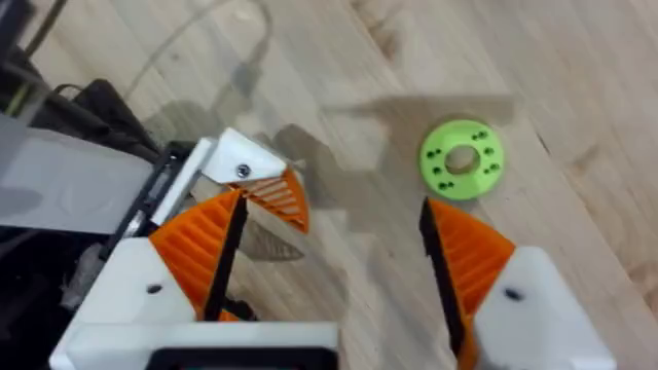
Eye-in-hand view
How far is the lime-green disc from where the picture was taken? Give it in m. Leave out the unit.
0.403
Jaw opening for the lime-green disc? Give it in m. Leave out the unit.
0.088
What's the as-the-crow-flies distance from the lime-green disc at 460,133 to the screw at 243,170? Give it in m. Leave out the unit.
0.241
